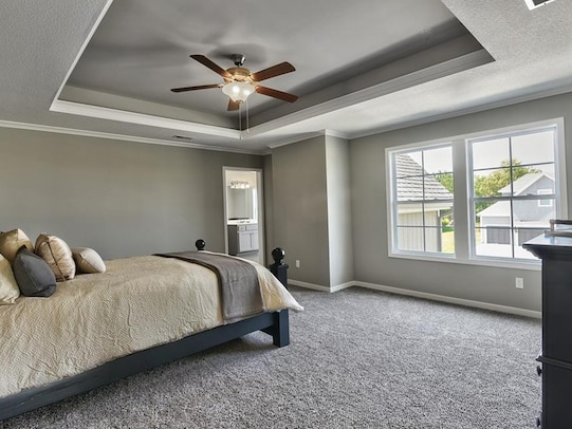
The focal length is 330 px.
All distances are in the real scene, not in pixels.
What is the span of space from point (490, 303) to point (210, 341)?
3226 millimetres

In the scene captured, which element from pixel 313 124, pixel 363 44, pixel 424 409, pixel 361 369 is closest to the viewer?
pixel 424 409

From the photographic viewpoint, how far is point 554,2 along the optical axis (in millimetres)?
1854

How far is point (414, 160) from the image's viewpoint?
4600 millimetres

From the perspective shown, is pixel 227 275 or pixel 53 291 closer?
pixel 53 291

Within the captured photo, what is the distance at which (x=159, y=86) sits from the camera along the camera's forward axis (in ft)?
12.5

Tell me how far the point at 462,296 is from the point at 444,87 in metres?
2.53

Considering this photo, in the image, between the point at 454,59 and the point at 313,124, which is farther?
the point at 313,124

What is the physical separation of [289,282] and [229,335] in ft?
8.99

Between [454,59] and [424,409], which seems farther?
[454,59]

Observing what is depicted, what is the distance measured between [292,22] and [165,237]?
12.2 ft

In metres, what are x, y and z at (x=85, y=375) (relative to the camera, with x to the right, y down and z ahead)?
(-1.26, 1.01, 2.07)

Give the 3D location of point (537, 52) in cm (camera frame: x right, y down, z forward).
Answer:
(191, -123, 246)

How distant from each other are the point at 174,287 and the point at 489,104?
12.6ft

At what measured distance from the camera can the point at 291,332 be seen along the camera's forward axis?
3.31 metres

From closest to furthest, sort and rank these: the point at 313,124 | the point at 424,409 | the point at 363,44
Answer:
the point at 424,409
the point at 363,44
the point at 313,124

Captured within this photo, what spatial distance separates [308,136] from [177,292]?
3311 mm

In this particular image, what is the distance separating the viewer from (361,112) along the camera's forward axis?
389 centimetres

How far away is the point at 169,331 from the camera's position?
7.79 ft

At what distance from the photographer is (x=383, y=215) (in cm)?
480

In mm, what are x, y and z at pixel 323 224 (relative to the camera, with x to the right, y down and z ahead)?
(556, 150, 4902)

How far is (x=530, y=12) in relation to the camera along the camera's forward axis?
195 cm

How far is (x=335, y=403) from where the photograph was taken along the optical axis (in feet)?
6.89
